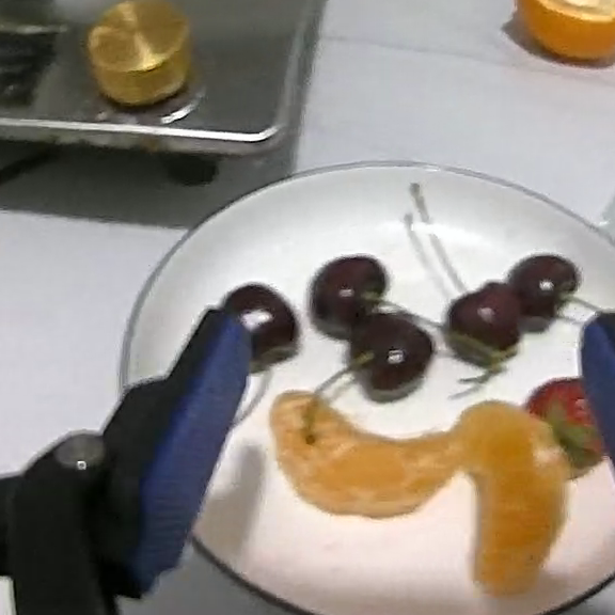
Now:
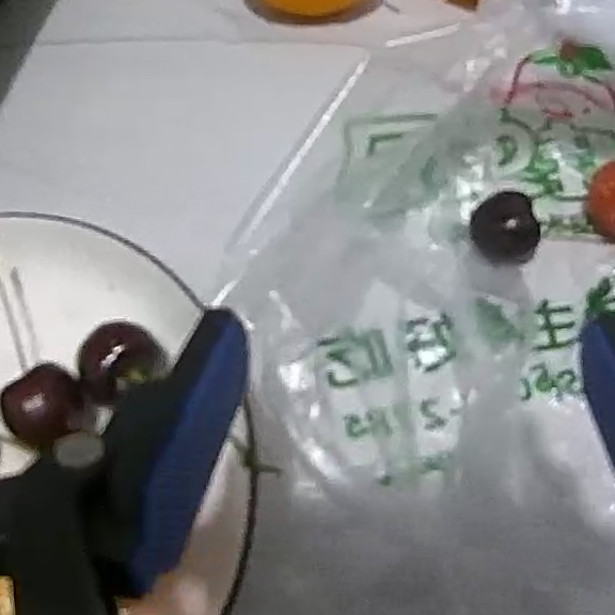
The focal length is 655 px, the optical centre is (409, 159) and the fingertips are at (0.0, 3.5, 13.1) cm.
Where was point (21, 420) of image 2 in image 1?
[479, 326]
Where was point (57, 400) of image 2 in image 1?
[510, 312]
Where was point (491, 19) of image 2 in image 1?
out of view
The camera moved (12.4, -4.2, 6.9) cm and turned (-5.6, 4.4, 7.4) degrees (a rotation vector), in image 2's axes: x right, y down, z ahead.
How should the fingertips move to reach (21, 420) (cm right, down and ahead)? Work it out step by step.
In image 1: (479, 326)
Lens distortion: too large to triangulate
Estimated depth ~ 15.2 cm
Right of the camera ~ -11.0 cm
Down from the camera ~ 7.4 cm
Offset = (right, down, depth) - fingertips = (-11.0, 7.4, 15.2) - (0.0, 3.5, 13.1) = (-11.0, 3.9, 2.1) cm
If I closed now, would that point be between the fingertips? no
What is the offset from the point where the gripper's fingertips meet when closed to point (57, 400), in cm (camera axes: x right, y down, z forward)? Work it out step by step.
In image 1: (510, 312)
Lens distortion: too large to triangulate
Estimated depth ~ 15.8 cm
Right of the camera ~ -10.0 cm
Down from the camera ~ 6.9 cm
Offset = (right, down, depth) - fingertips = (-10.0, 6.9, 15.8) - (0.0, 3.5, 13.1) = (-10.0, 3.4, 2.7) cm
If I closed now, would that point be between the fingertips? no
